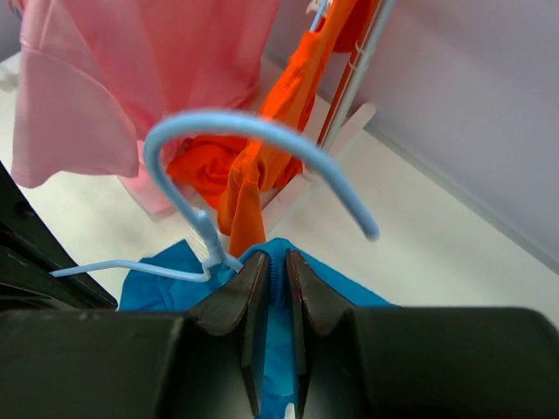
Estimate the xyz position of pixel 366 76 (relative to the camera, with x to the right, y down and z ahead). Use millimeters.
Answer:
(164, -241, 626)

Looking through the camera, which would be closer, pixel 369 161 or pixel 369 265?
pixel 369 265

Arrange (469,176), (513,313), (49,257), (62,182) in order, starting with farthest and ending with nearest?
(469,176)
(62,182)
(49,257)
(513,313)

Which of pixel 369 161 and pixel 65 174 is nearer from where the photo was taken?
pixel 65 174

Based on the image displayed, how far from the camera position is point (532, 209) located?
592 mm

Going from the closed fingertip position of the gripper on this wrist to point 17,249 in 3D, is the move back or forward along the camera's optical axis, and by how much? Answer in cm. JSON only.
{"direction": "forward", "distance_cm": 2.9}

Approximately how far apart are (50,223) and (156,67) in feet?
0.979

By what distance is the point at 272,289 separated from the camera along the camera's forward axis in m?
0.130

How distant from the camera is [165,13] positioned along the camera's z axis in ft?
1.204

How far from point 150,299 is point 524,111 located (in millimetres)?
592

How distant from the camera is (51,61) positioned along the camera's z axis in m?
0.273

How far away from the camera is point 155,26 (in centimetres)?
36.3

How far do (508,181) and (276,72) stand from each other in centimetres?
46.7

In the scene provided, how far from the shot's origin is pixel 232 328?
0.217 ft

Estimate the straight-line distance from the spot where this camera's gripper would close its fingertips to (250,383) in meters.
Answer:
0.066

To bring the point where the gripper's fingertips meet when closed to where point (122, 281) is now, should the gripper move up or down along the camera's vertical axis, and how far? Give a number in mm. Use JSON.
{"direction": "down", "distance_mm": 86}

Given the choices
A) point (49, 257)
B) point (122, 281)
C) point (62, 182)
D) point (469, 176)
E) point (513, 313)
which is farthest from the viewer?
point (469, 176)

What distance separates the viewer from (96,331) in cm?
3.3

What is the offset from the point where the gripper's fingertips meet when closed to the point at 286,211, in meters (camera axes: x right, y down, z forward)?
(0.017, -0.015, 0.419)

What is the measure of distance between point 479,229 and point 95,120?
0.634m

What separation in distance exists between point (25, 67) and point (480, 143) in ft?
2.020

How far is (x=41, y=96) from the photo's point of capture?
28.3 cm

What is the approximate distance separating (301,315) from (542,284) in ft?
2.316

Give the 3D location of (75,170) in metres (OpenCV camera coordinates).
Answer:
(-0.211, -0.039, 0.359)

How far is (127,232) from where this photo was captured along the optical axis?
20.63 inches

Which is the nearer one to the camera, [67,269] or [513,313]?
[513,313]

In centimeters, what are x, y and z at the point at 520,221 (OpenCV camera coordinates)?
(44.8, 2.4, 62.6)
